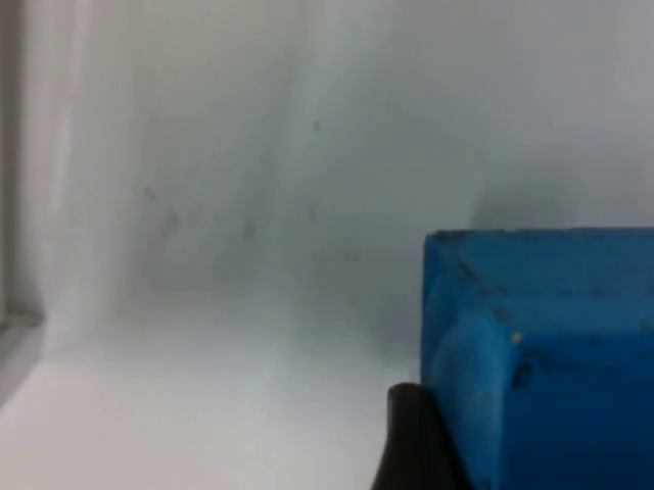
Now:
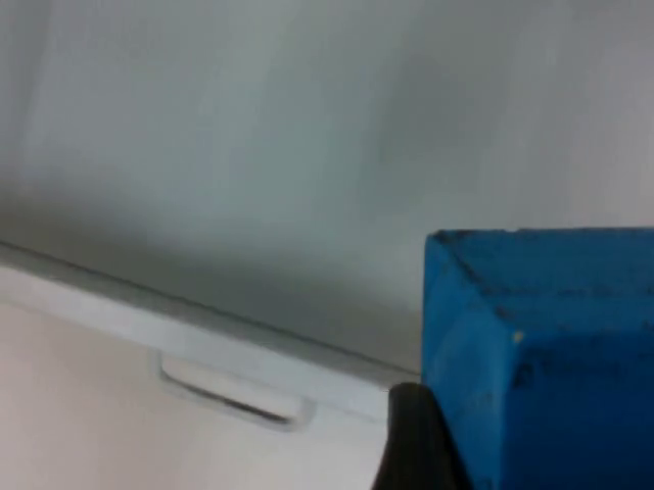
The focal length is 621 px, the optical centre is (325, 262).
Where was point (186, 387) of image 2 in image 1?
out of view
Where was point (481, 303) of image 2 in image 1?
on the gripper
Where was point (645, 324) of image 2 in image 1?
on the gripper
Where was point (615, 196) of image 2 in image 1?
out of view
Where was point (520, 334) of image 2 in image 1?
on the gripper
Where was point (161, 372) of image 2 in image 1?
out of view
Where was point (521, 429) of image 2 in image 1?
on the gripper
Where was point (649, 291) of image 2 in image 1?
on the gripper
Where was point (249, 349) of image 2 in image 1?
out of view
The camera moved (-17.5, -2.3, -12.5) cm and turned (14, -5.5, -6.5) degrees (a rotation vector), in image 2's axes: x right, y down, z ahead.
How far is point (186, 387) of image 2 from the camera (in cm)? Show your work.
In image 1: out of view, so can't triangulate
Depth: about 27.5 cm
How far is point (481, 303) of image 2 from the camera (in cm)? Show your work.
In image 1: it moves with the camera, so can't triangulate
Depth: about 8.2 cm
